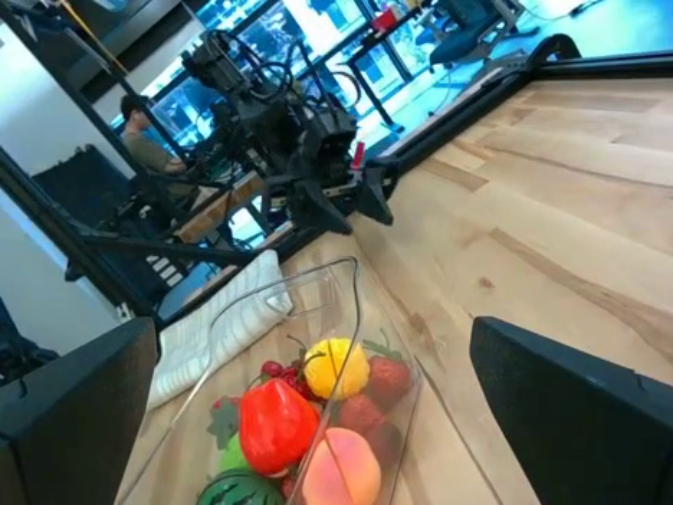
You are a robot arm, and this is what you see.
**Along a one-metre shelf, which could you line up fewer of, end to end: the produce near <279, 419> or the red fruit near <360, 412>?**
the produce

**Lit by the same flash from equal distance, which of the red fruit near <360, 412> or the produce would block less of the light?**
the red fruit

